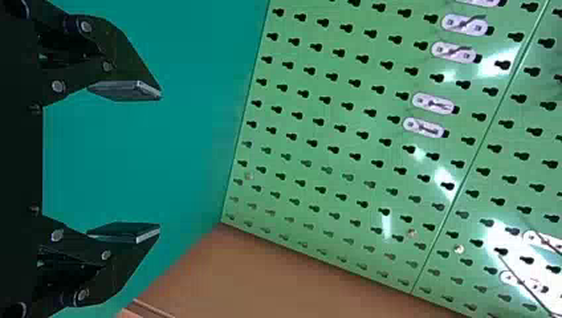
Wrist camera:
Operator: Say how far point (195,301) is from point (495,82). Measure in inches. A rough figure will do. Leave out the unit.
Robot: 29
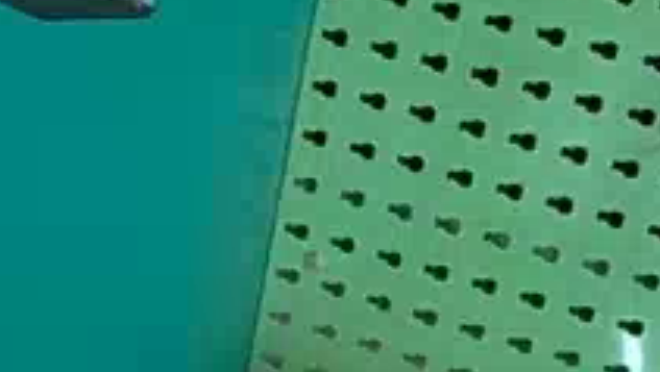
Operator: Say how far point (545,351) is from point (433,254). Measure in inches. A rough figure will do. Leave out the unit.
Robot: 6
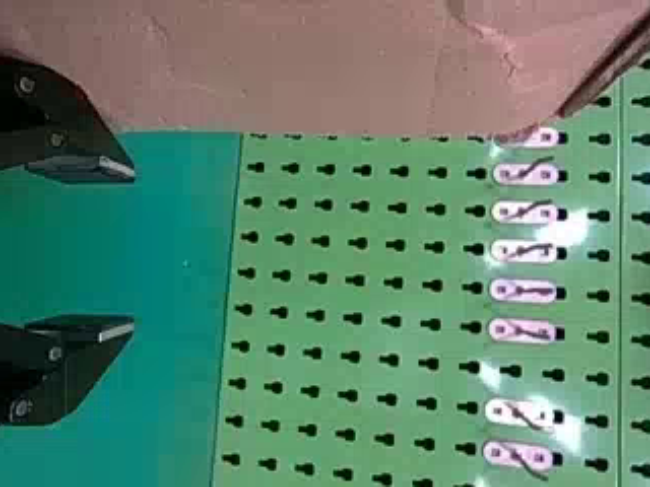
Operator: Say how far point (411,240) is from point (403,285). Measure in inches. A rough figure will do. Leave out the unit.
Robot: 2
